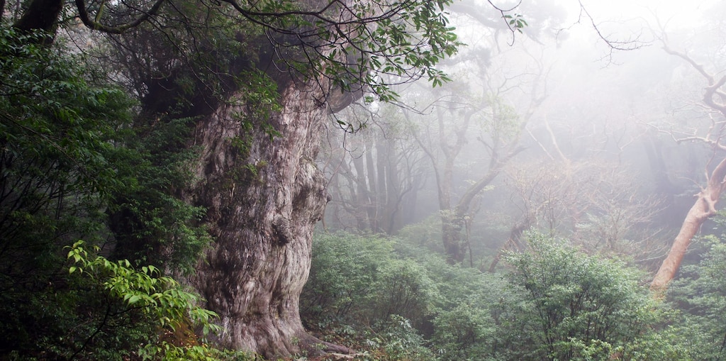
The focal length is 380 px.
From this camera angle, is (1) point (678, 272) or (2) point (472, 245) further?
(2) point (472, 245)

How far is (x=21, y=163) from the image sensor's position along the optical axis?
304 cm

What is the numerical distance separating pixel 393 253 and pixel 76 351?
9.04 m

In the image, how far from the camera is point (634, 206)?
15.7 m

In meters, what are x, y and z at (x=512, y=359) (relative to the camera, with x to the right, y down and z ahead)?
(2.73, 3.26, 6.84)

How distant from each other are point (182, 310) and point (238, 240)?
112 inches

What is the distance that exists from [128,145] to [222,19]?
5.93ft

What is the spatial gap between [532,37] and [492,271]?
34.4 ft

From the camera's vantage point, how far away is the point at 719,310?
7.08 meters

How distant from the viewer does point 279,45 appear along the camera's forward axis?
10.1ft

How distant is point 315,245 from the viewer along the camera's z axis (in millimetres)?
8500

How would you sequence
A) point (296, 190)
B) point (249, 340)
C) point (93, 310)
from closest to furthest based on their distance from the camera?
1. point (93, 310)
2. point (249, 340)
3. point (296, 190)

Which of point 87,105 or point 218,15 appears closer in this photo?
point 87,105

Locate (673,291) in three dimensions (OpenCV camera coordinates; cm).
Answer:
(868, 309, 1048)

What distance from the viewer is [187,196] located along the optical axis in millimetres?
4691

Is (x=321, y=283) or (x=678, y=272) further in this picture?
(x=678, y=272)

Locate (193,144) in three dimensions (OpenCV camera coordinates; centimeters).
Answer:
(-228, -48, 504)

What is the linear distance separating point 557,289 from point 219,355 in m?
5.26

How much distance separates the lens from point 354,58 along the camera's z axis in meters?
7.57

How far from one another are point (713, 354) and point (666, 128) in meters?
19.5

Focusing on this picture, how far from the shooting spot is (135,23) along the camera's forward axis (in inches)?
127

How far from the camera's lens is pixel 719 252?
27.5ft

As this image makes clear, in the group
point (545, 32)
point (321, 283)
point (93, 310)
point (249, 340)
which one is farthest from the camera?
point (545, 32)
